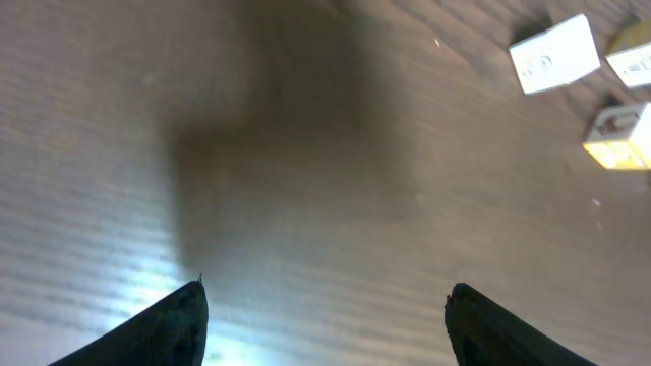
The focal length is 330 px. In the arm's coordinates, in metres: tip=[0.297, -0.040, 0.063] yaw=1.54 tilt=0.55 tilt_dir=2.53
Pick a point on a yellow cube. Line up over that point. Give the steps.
Yellow cube: at (617, 141)
Spot straight below the gripper: (278, 249)
Error right in the picture ≈ 0.209 m
Error up in the picture ≈ 0.061 m
Picture right, in the arm's axes = (cos(yaw), sin(yaw)) = (cos(1.54), sin(1.54)) = (0.031, 1.000)
Picture up, in the arm's axes = (-sin(yaw), cos(yaw)) = (-1.000, 0.031)
Move = error right * picture right + error up * picture up = 0.209 * (0.031, 1.000) + 0.061 * (-1.000, 0.031) = (-0.055, 0.211) m
Goal = tip + move = (0.297, -0.040) + (-0.055, 0.211) = (0.242, 0.171) m
Length of the move = sqrt((-0.055)^2 + 0.211^2) = 0.218 m
Lined up before the move (within 0.02 m)? 0.218 >= 0.02, so no
